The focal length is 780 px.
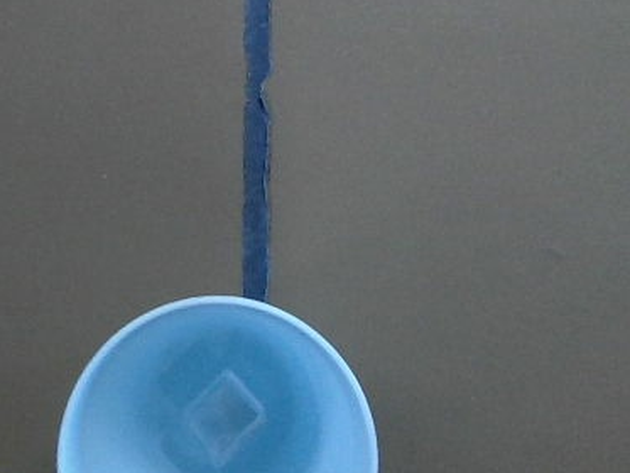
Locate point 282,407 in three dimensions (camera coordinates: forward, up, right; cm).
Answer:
(26.7, -5.7, -1.1)

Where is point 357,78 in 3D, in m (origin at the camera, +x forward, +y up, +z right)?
(0.286, 0.058, 0.015)

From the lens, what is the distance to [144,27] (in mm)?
278

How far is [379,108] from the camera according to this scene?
0.286 m

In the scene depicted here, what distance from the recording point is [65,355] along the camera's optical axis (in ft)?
0.885

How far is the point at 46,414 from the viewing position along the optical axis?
26.8cm

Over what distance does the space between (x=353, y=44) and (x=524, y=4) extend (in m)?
0.065

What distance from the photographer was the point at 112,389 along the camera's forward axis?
21.6 centimetres

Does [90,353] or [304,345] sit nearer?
[304,345]

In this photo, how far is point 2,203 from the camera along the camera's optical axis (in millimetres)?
270

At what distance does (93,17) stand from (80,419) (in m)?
0.152

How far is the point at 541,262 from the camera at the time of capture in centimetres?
28.9

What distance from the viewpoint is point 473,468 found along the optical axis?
283 millimetres

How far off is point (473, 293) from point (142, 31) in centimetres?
15.2

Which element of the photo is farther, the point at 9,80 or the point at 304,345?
the point at 9,80

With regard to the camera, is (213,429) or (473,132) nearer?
(213,429)

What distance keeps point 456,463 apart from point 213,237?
0.114 m

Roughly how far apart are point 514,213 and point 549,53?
61 mm

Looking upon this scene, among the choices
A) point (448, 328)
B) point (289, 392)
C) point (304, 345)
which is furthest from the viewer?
point (448, 328)

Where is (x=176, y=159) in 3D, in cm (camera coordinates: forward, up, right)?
(27.7, 2.8, -5.0)

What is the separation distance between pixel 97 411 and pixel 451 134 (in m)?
0.158

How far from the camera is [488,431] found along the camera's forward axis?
28.4 centimetres

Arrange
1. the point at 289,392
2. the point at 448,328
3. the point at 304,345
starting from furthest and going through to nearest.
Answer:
the point at 448,328 → the point at 289,392 → the point at 304,345
